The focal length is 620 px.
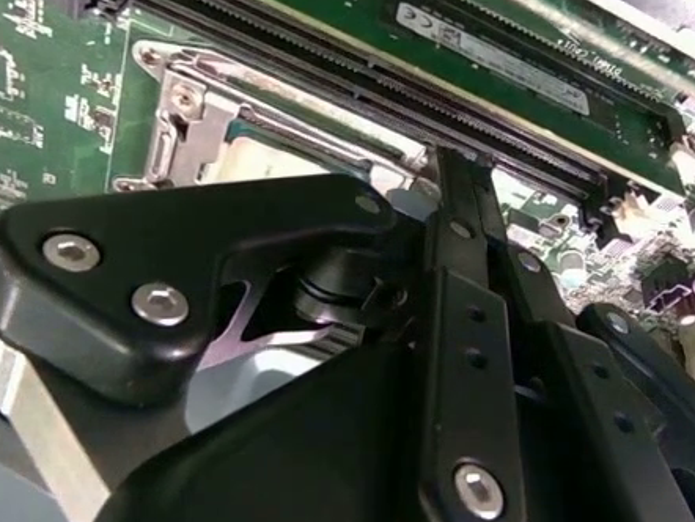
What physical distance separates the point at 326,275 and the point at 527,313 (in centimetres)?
3.5

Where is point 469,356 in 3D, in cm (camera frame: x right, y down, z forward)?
(1.6, 1.3, 8.3)

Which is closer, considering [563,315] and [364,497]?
[364,497]

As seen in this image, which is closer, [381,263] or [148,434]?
[148,434]

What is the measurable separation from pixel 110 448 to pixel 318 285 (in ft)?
0.154

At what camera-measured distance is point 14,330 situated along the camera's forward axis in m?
0.074

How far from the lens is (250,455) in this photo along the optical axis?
0.065 m

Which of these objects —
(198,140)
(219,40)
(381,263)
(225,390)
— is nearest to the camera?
(381,263)

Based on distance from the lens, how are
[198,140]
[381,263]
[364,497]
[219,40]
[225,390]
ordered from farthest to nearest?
[225,390] > [198,140] > [219,40] > [381,263] > [364,497]

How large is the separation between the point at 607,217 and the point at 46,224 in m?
0.137

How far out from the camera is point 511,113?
0.399 ft

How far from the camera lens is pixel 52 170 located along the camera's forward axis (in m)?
0.211

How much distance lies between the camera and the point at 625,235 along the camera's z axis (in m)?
0.160

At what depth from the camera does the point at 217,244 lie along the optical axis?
0.286ft

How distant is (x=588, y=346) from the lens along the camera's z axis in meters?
0.094

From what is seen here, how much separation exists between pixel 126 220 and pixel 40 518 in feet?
0.542

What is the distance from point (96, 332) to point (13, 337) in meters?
0.012

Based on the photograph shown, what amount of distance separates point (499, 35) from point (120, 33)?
0.324 ft

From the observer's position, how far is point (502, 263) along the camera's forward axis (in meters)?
0.119

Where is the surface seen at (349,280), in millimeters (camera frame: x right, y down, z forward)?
(1, 3, 109)

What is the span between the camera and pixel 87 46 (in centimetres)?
17.0

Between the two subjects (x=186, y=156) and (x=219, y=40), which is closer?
(x=219, y=40)

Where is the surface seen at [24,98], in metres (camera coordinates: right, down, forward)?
(-0.095, -0.048, 0.190)
